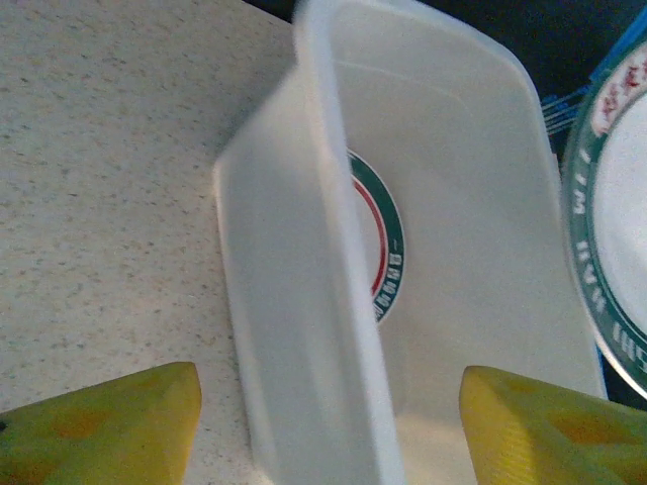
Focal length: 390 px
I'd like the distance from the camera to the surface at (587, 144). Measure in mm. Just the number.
163
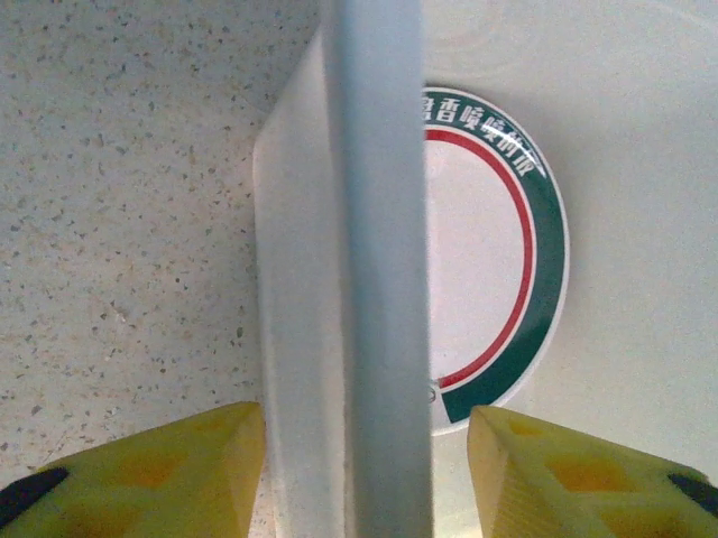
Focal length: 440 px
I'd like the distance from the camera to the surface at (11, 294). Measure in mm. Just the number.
189
